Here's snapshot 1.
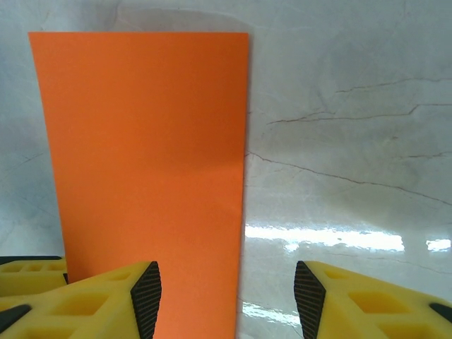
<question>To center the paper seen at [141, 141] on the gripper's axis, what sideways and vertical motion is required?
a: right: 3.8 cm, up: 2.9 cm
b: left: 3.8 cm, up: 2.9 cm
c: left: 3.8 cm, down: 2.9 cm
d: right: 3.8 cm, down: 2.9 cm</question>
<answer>b</answer>
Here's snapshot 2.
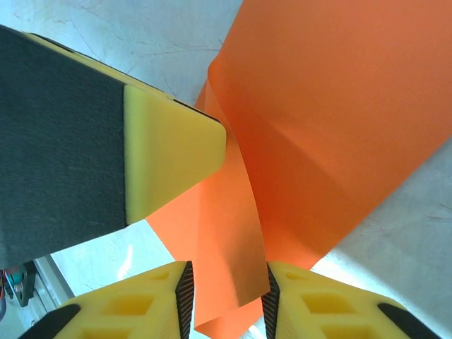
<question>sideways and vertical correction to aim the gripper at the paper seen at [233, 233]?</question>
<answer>right: 0.2 cm, up: 0.7 cm</answer>
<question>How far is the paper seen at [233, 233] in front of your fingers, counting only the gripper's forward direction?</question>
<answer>1.3 cm</answer>
